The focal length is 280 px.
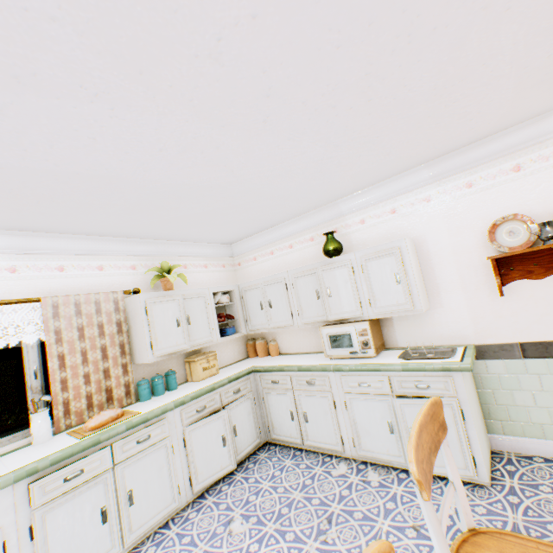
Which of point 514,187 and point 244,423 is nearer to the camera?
point 514,187

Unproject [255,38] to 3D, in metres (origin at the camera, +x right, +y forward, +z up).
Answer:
(-0.10, 1.29, 1.11)

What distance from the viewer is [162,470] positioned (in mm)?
2854

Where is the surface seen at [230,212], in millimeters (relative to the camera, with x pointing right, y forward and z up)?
(-579, 3465, 807)

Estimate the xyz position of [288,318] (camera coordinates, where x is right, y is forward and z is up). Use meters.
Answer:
(0.17, 4.05, -0.61)

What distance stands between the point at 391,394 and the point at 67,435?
3.25 metres

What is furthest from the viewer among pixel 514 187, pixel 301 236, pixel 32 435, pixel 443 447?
pixel 301 236

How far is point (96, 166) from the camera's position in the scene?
202 centimetres

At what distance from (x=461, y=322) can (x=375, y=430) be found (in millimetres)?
1537

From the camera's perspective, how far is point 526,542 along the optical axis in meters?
1.35

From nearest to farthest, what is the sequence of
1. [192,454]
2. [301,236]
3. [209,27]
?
[209,27], [192,454], [301,236]

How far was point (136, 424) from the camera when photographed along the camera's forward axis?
273 centimetres

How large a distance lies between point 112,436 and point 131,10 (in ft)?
10.1

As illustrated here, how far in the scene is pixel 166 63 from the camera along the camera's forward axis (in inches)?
52.4

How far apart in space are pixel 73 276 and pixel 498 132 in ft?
15.8

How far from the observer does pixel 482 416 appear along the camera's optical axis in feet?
9.89

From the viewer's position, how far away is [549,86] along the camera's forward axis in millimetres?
2135

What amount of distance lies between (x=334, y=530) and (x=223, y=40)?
137 inches

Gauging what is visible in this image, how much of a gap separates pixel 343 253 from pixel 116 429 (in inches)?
130

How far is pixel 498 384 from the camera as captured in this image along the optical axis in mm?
2922

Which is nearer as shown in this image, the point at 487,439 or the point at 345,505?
the point at 345,505

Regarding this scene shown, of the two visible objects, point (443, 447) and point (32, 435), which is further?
point (32, 435)

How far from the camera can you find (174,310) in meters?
3.59
